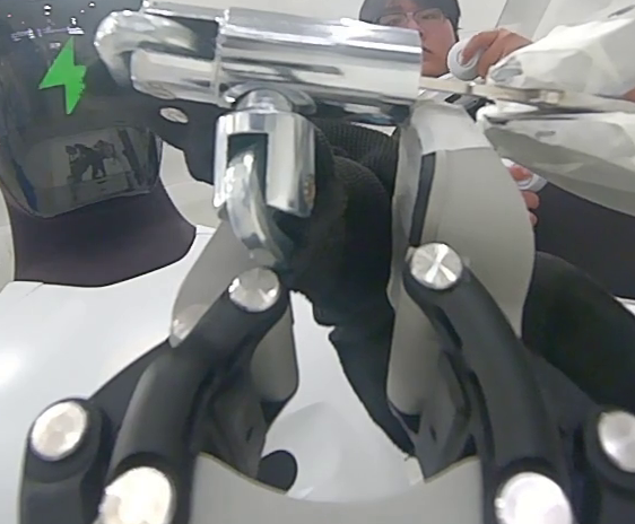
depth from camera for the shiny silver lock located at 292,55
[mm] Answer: 84 mm.
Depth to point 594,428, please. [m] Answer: 0.075 m.
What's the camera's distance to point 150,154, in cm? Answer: 44.2 cm.
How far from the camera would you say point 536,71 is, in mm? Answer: 89 mm.
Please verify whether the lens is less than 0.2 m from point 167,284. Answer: No.
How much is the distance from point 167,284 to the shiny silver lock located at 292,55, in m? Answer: 0.302 m.
